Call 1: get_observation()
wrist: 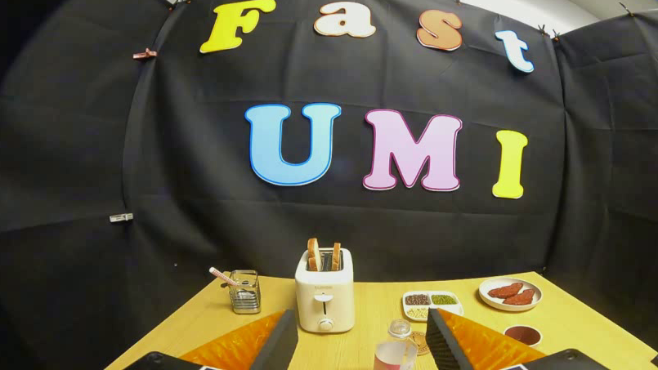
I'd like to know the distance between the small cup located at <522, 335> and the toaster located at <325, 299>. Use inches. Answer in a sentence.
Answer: Measured point to point, the small cup located at <522, 335> and the toaster located at <325, 299> are 15.4 inches apart.
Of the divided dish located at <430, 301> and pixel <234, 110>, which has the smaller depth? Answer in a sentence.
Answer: The nearer to the camera, of the divided dish located at <430, 301> and pixel <234, 110>, is the divided dish located at <430, 301>.
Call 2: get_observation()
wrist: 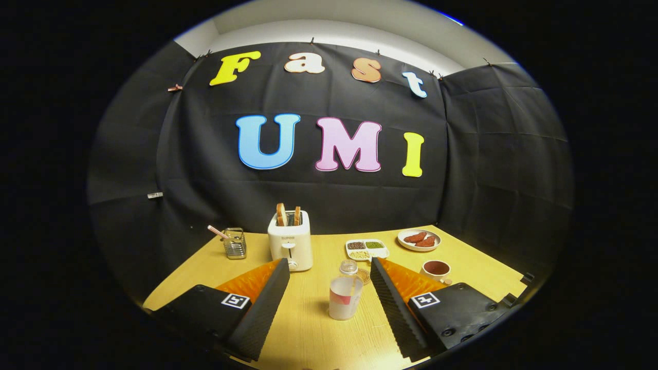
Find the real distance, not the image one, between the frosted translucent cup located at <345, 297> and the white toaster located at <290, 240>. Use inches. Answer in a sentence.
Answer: In the real scene, the frosted translucent cup located at <345, 297> and the white toaster located at <290, 240> are separated by 9.2 inches, point to point.
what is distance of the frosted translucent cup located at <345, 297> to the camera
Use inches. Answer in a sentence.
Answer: The distance from the camera to the frosted translucent cup located at <345, 297> is 9.0 inches.
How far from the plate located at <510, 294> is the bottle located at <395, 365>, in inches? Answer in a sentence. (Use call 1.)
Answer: The straight-line distance between the bottle located at <395, 365> and the plate located at <510, 294> is 21.1 inches.
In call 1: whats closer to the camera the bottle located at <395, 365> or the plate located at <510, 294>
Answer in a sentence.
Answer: Between the bottle located at <395, 365> and the plate located at <510, 294>, the one that comes first in depth is the bottle.
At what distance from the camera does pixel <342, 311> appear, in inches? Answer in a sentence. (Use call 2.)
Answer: The distance between the lens and pixel <342, 311> is 9.5 inches.
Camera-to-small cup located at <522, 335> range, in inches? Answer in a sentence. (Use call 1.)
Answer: The distance from the camera to the small cup located at <522, 335> is 12.3 inches.
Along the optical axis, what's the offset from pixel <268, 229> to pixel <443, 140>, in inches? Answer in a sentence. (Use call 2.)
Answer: The camera's distance to pixel <443, 140> is greater than its distance to pixel <268, 229> by 22.1 inches.
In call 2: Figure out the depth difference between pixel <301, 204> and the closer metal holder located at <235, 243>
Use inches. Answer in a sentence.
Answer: Seen from the camera, pixel <301, 204> lies further off than the metal holder located at <235, 243> by about 12.5 inches.
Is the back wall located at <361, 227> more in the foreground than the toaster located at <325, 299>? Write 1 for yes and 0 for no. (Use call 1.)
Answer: 0
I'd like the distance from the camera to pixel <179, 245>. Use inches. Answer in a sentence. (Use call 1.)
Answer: The z-distance from the camera to pixel <179, 245> is 33.2 inches.
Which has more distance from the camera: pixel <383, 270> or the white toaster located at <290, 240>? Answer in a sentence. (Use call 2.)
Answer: Of the white toaster located at <290, 240> and pixel <383, 270>, the one with the larger depth is the white toaster located at <290, 240>.
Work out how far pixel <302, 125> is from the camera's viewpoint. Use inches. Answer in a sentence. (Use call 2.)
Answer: Pixel <302, 125> sits 29.0 inches from the camera.
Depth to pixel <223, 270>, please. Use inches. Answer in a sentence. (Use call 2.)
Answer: Measured from the camera, pixel <223, 270> is 14.8 inches away.
